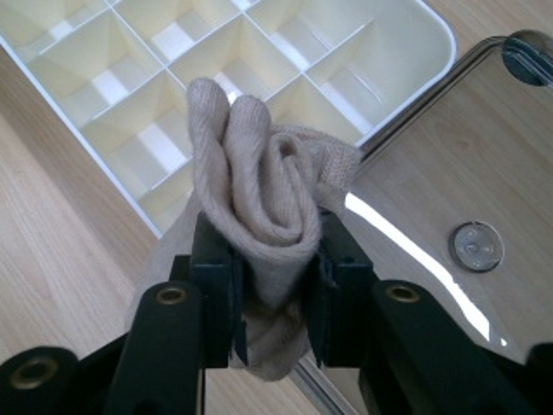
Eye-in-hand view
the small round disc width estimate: 4 cm
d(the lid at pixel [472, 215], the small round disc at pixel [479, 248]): 2 cm
